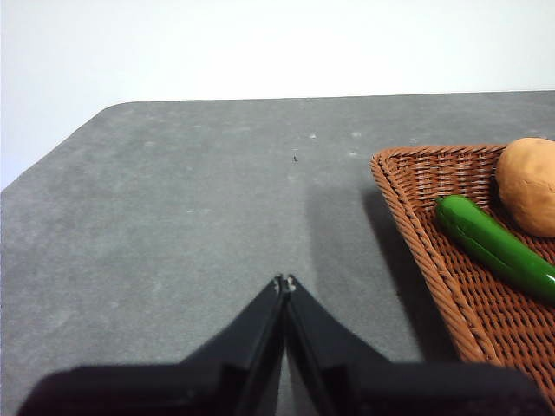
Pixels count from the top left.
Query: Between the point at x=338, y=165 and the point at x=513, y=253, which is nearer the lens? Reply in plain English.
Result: The point at x=513, y=253 is the nearer one.
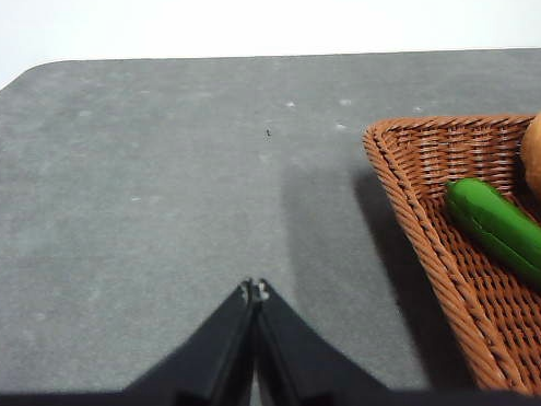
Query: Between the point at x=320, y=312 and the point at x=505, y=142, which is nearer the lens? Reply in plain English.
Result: The point at x=320, y=312 is the nearer one.
